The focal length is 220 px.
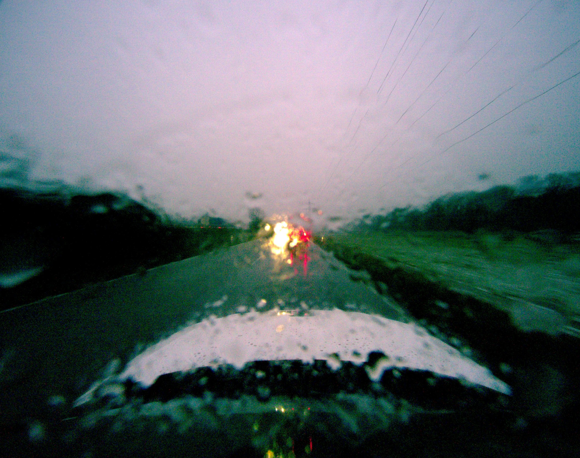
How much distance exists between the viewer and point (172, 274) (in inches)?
305

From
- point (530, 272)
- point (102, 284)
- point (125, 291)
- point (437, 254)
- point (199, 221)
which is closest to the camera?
point (125, 291)

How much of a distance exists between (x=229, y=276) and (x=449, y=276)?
1889 centimetres

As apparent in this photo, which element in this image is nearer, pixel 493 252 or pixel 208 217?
pixel 493 252

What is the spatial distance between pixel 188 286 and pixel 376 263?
6.59 meters

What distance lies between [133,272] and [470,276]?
23522 millimetres

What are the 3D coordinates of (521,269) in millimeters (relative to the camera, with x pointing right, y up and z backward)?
(21507, -3873, -20542)

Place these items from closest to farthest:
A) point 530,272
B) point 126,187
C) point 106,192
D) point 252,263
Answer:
point 252,263
point 126,187
point 106,192
point 530,272

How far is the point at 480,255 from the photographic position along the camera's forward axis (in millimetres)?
30333

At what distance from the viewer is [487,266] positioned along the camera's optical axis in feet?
73.5

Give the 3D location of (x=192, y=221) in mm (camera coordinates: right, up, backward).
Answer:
(-33790, 1932, -72367)

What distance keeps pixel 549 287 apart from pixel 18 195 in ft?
98.5

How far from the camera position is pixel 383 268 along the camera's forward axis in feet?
24.5

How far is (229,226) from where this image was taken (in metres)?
22.6

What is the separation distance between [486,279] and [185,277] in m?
21.9

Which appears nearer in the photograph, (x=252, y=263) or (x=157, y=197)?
(x=252, y=263)

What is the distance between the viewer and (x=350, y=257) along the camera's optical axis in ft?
34.0

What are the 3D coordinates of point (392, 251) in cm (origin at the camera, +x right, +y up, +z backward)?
(1736, -420, -3837)

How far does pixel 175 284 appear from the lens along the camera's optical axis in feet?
20.4

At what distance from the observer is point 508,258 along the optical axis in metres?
26.6

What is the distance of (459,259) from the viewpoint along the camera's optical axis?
27077mm

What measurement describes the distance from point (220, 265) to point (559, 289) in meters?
21.5
